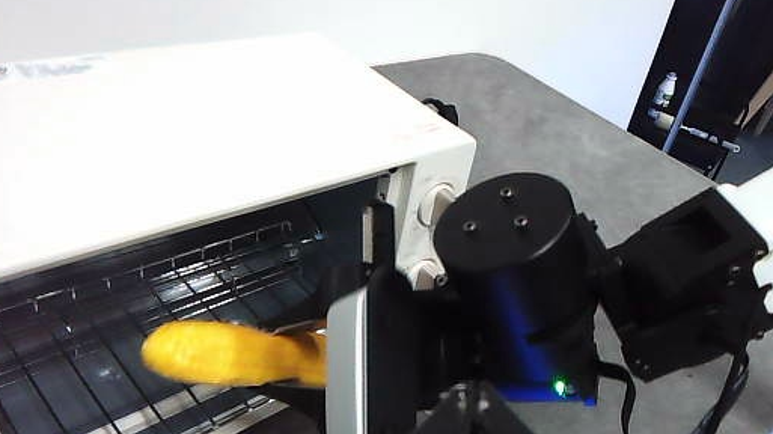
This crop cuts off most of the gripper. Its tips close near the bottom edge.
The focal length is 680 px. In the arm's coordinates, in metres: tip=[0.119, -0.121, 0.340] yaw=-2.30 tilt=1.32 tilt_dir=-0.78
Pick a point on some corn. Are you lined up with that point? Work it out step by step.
Corn: pixel (219, 356)
Where the gripper would land if lowered straight down: below the image
Error right in the image ≈ -0.085 m
Error up in the image ≈ 0.133 m
Image right, in the arm's axes = (cos(yaw), sin(yaw)) = (cos(-2.30), sin(-2.30)) = (-0.666, -0.746)
Image up, in the arm's axes = (-sin(yaw), cos(yaw)) = (0.746, -0.666)
Move = error right × image right + error up × image up = -0.085 × (-0.666, -0.746) + 0.133 × (0.746, -0.666) = (0.156, -0.025) m
New position = tip + move = (0.119, -0.121) + (0.156, -0.025) = (0.275, -0.146) m
Length of the move = √(0.156² + (-0.025)²) = 0.158 m
Lined up (within 0.02 m)? 0.158 ≥ 0.02, so no
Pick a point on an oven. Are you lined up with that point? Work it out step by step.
Oven: pixel (174, 101)
Where the gripper would land if lowered straight down: below the image
Error right in the image ≈ -0.181 m
Error up in the image ≈ 0.357 m
Image right, in the arm's axes = (cos(yaw), sin(yaw)) = (cos(-2.30), sin(-2.30)) = (-0.666, -0.746)
Image up, in the arm's axes = (-sin(yaw), cos(yaw)) = (0.746, -0.666)
Move = error right × image right + error up × image up = -0.181 × (-0.666, -0.746) + 0.357 × (0.746, -0.666) = (0.387, -0.103) m
New position = tip + move = (0.119, -0.121) + (0.387, -0.103) = (0.506, -0.224) m
Length of the move = √(0.387² + (-0.103)²) = 0.400 m
Lined up (within 0.02 m)? 0.400 ≥ 0.02, so no
